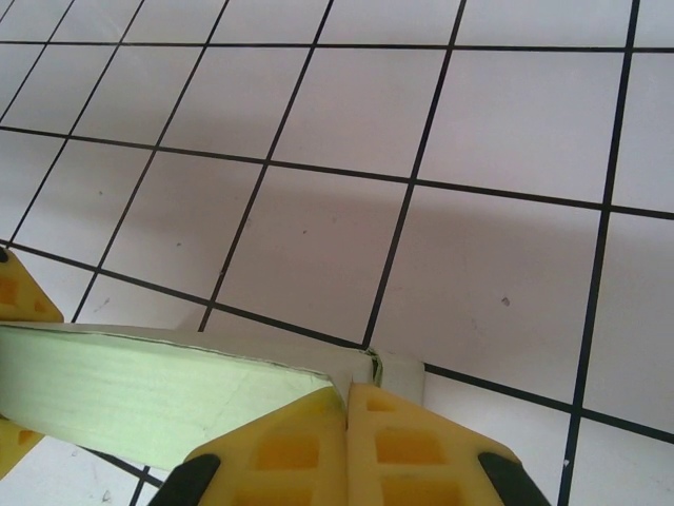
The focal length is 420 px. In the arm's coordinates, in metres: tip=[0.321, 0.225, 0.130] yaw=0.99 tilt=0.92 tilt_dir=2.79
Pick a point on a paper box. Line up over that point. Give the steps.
Paper box: pixel (158, 390)
Spot straight below the gripper: (415, 427)
Offset right in the image: about -0.059 m
Offset up in the image: about 0.008 m
Image right, in the arm's axes = (cos(yaw), sin(yaw)) = (cos(0.99), sin(0.99)) = (0.549, 0.836)
Image up, in the arm's axes = (-sin(yaw), cos(yaw)) = (-0.836, 0.549)
Move = offset right * image right + offset up * image up = -0.059 * (0.549, 0.836) + 0.008 * (-0.836, 0.549) = (-0.039, -0.045) m
New position = tip + move = (0.321, 0.225) + (-0.039, -0.045) = (0.282, 0.180) m
Distance to move = sqrt((-0.039)^2 + (-0.045)^2) = 0.060 m
Lined up to begin with (within 0.02 m)? 0.060 >= 0.02, so no
